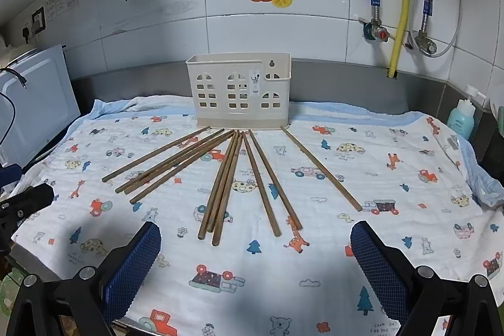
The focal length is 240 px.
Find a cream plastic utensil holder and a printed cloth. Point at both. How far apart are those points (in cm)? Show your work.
Cream plastic utensil holder: pixel (238, 90), depth ≈ 42.1 cm
Printed cloth: pixel (291, 298), depth ≈ 20.5 cm
Difference in the image plane ≈ 27.5 cm
Depth difference = 42.1 - 20.5 = 21.6 cm
Total distance = sqrt(difference in the image plane^2 + depth difference^2) = sqrt(27.5^2 + 21.6^2) = 35.0 cm
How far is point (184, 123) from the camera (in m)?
0.501
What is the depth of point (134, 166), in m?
0.386
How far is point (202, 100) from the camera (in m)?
0.447
